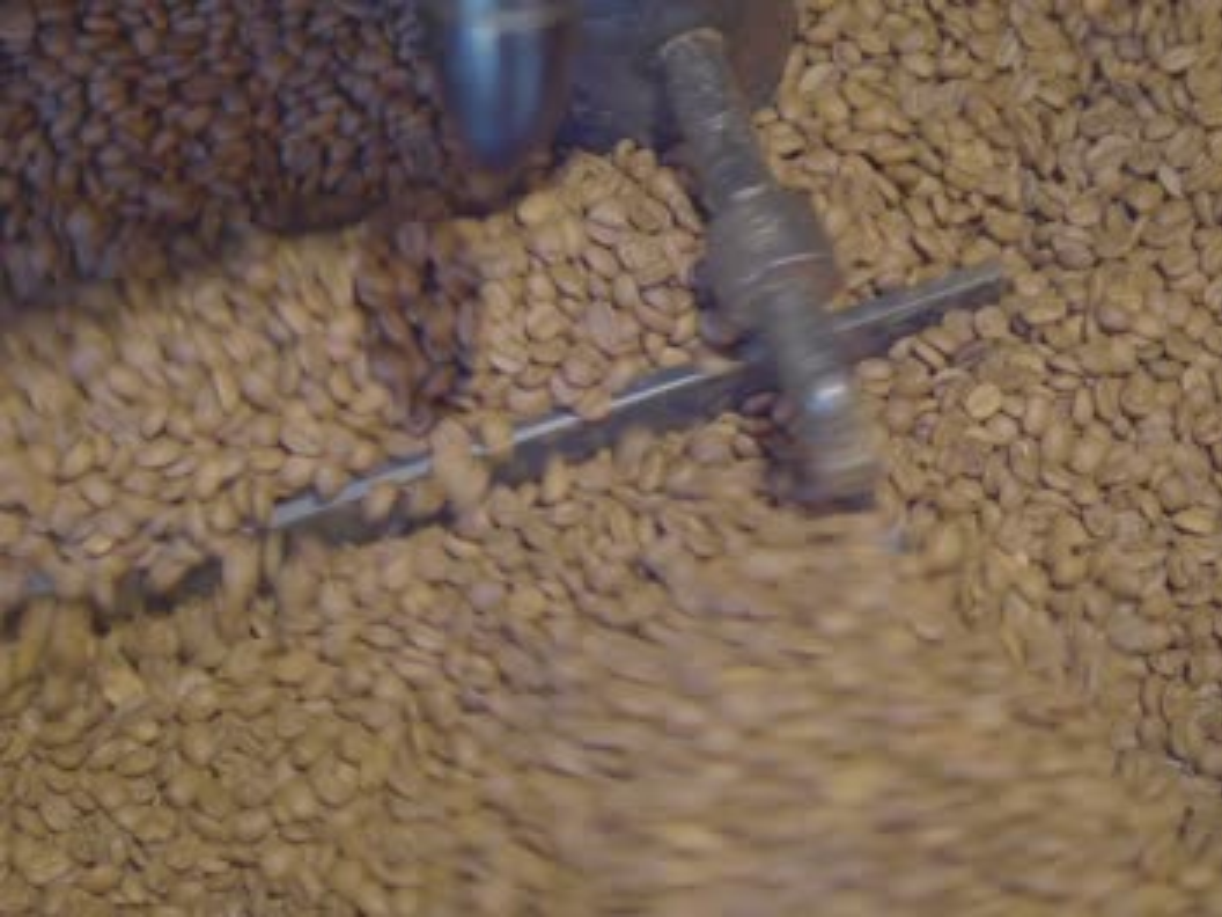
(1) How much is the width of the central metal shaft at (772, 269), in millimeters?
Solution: 27
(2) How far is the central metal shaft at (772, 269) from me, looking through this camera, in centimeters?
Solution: 59.7
